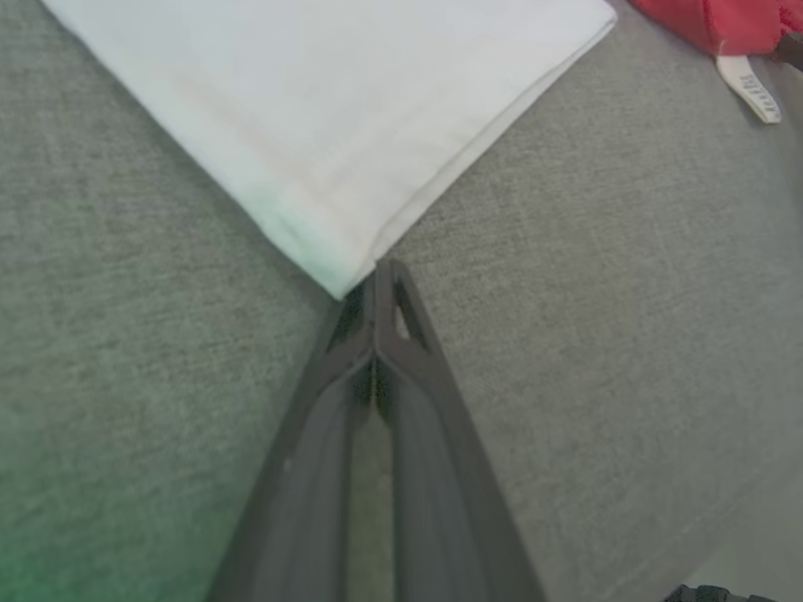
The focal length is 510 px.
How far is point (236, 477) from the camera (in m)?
0.084
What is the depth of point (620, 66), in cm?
16.1
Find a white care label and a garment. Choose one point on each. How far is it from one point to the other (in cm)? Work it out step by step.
White care label: at (733, 64), depth ≈ 19.4 cm
Garment: at (332, 17), depth ≈ 11.6 cm
Offset in the image plane ≈ 15.2 cm
Depth offset = 19.4 - 11.6 = 7.8 cm
Total distance = √(offset in the image plane² + depth offset²) = √(15.2² + 7.8²) = 17.1 cm
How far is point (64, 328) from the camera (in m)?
0.076
